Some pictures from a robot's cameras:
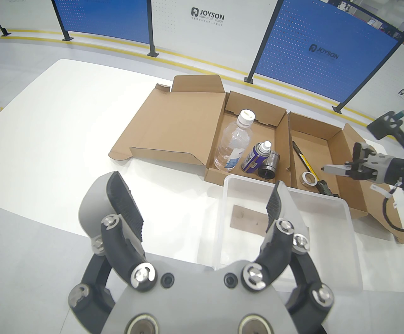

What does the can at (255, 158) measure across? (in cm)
4.0 cm

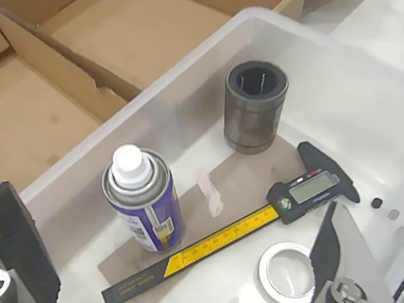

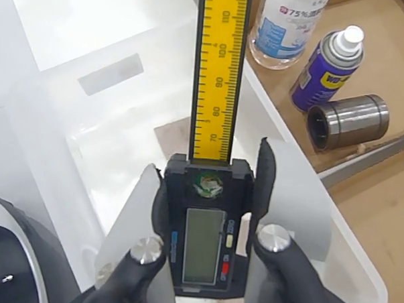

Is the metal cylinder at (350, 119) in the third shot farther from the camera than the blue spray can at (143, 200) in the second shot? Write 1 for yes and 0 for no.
1

